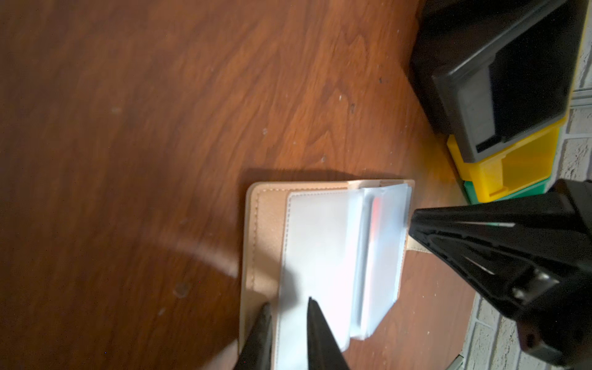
[INFO] point (397, 208) camera depth: 17 centimetres.
[INFO] depth order the tan cover seen at (262, 224) vs point (498, 25) - farther: Point (498, 25).
[INFO] sensor-to-point (471, 103) distance: 14 centimetres.
[INFO] depth at point (400, 117): 16 centimetres.
[INFO] point (376, 129) vs point (505, 330) closest: Point (376, 129).
[INFO] viewer distance to point (191, 151): 7 centimetres.
